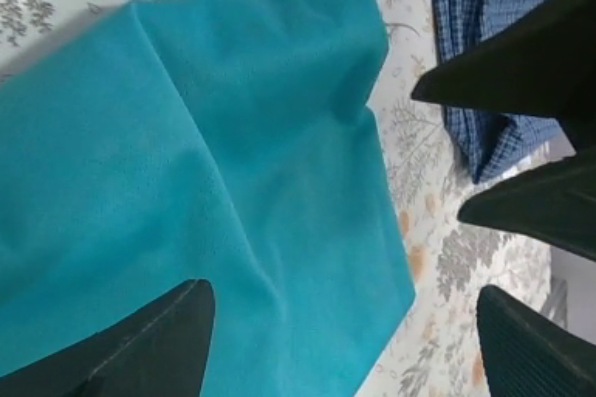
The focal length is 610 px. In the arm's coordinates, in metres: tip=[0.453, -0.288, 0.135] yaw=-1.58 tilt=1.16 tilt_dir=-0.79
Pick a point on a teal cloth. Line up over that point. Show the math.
Teal cloth: pixel (194, 140)
Going straight down, the gripper lands at: (121, 253)
Offset right in the picture ≈ 0.025 m
Offset up in the picture ≈ 0.035 m
Picture right, in the arm's axes = (cos(yaw), sin(yaw)) = (cos(-1.58), sin(-1.58)) = (-0.009, -1.000)
Picture up, in the arm's axes = (-sin(yaw), cos(yaw)) = (1.000, -0.009)
Move = offset right × picture right + offset up × picture up = 0.025 × (-0.009, -1.000) + 0.035 × (1.000, -0.009) = (0.035, -0.025) m
Target = tip + move = (0.453, -0.288) + (0.035, -0.025) = (0.488, -0.313) m
Distance to move = √(0.035² + (-0.025)²) = 0.043 m
Lined up to begin with (within 0.02 m)? 0.043 ≥ 0.02, so no
